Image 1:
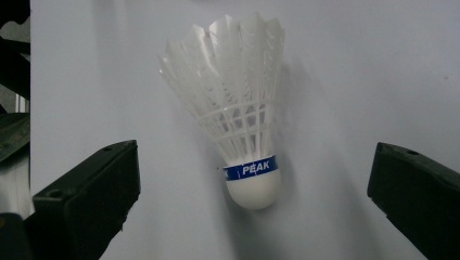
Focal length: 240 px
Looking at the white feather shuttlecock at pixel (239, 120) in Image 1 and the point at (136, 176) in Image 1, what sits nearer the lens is the point at (136, 176) in Image 1.
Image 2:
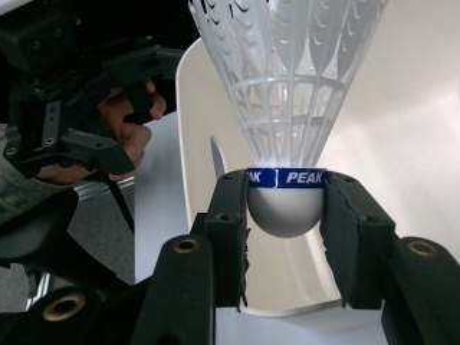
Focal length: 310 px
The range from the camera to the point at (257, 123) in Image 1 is 11.4 cm.
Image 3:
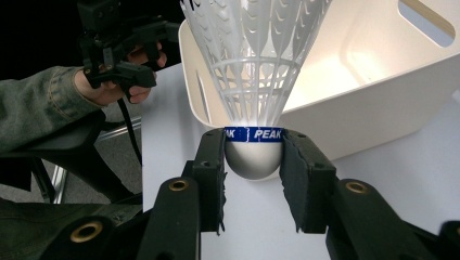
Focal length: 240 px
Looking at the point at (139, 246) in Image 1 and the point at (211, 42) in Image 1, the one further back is the point at (139, 246) in Image 1.
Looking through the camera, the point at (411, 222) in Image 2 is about 23.4 cm away.
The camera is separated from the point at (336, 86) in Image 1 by 13.5 cm.
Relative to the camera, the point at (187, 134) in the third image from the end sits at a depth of 14.6 cm.
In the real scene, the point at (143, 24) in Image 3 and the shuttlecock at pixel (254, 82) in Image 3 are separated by 29.6 cm, point to point.
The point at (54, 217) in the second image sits 31.5 cm from the camera.
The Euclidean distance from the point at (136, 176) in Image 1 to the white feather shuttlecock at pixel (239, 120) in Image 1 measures 5.3 cm.
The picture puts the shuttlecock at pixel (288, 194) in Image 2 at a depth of 8.6 cm.
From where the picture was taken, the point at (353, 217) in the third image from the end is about 11.2 cm away.
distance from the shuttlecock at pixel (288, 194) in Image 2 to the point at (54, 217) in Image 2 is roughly 29.7 cm
